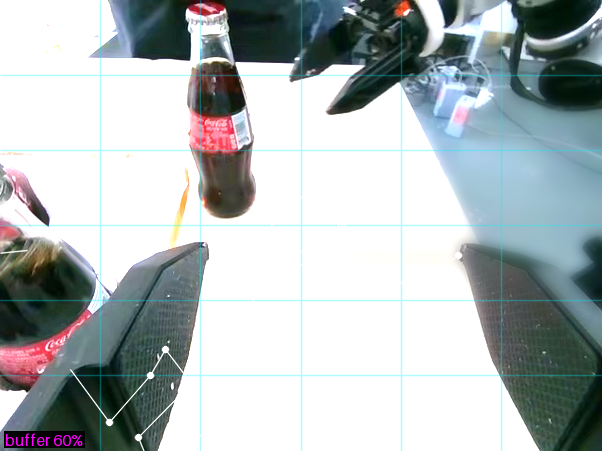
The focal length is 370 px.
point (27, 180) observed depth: 22.9 cm
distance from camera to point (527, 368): 7.3 cm
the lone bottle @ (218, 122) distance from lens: 28.8 cm
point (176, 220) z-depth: 21.7 cm
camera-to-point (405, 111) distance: 52.8 cm
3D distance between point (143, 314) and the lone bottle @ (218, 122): 24.6 cm
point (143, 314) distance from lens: 6.4 cm
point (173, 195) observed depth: 22.7 cm
